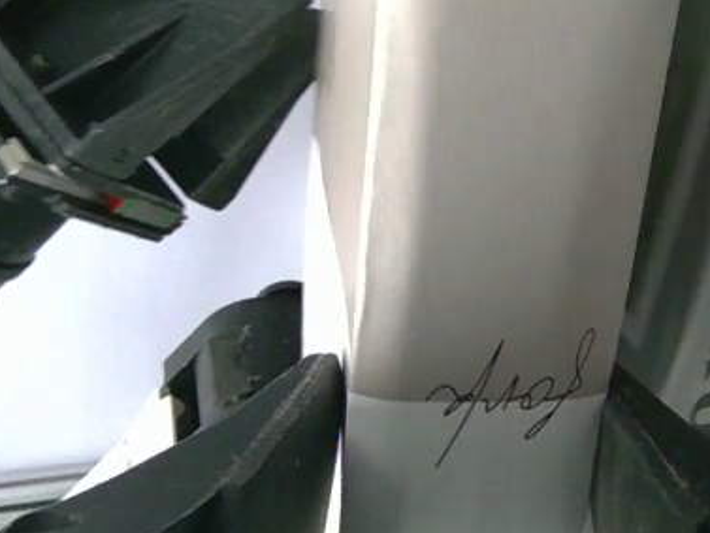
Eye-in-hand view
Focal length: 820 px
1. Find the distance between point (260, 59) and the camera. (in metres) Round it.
0.25 m from the camera.
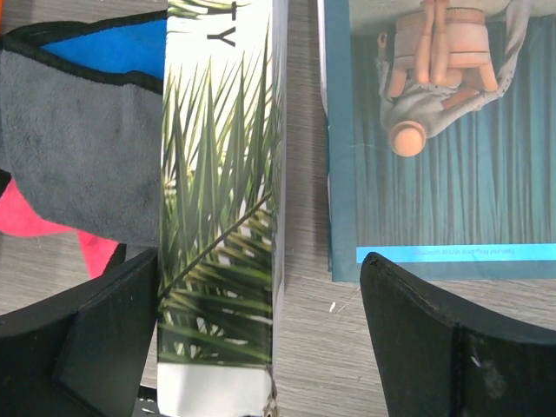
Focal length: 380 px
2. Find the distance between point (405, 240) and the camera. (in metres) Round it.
0.25 m from the camera.
